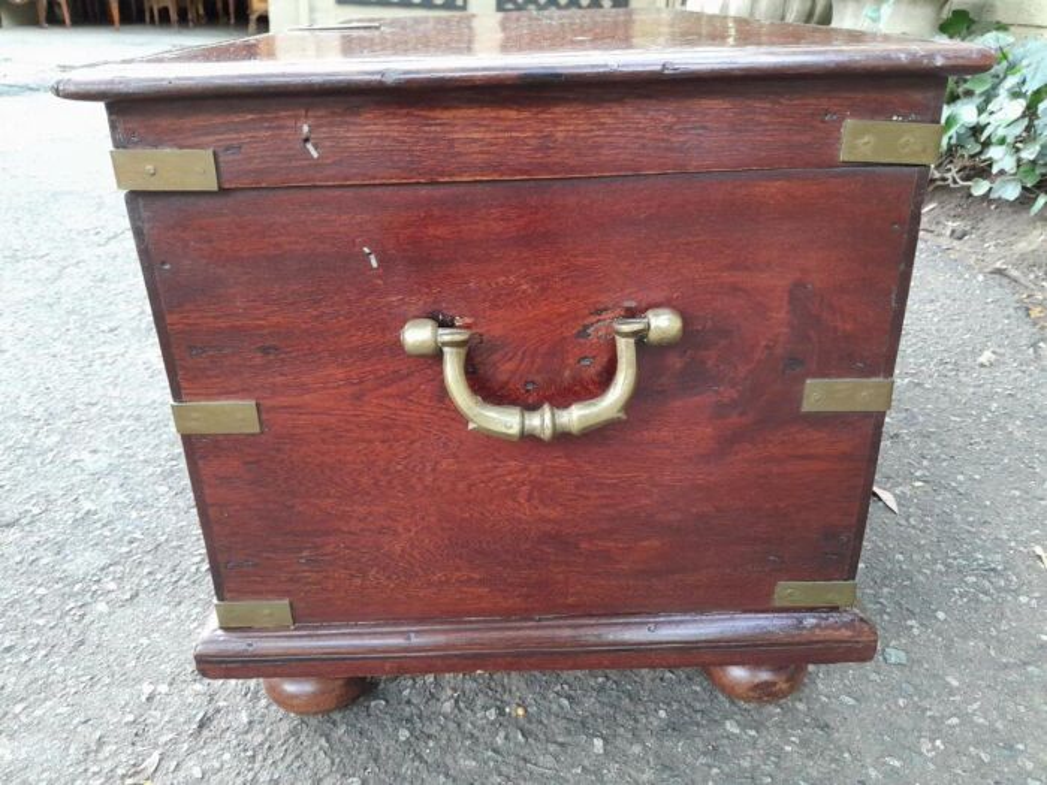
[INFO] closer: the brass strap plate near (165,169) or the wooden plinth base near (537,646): the brass strap plate
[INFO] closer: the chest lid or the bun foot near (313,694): the chest lid
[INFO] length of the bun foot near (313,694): 71 millimeters
